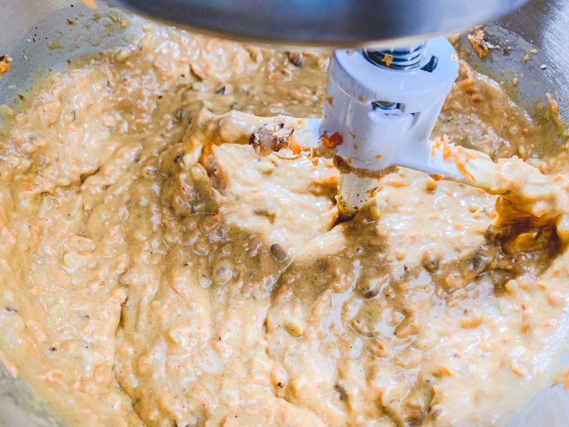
> Please report the distance between the lens and the raisin-like dark bit near <267, 141>.
25.0 cm.
> Which one is less deep in the scene, the stand mixer attachment near <387, 112> or the spot at pixel <510, 192>?
That would be the stand mixer attachment near <387, 112>.
> how far apart the stand mixer attachment near <387, 112> and the spot at pixel <262, 176>
I get 9.1 cm.
> Is it the case that the spot at pixel <24, 338> lies farther from the camera than the spot at pixel <262, 176>?
No
> camera to the spot at pixel <373, 347> distance pls
25.8 cm or so.
> Find the real distance, not the image one, between the raisin-like dark bit near <267, 141> and the spot at pixel <24, 338>.
approx 9.4 cm
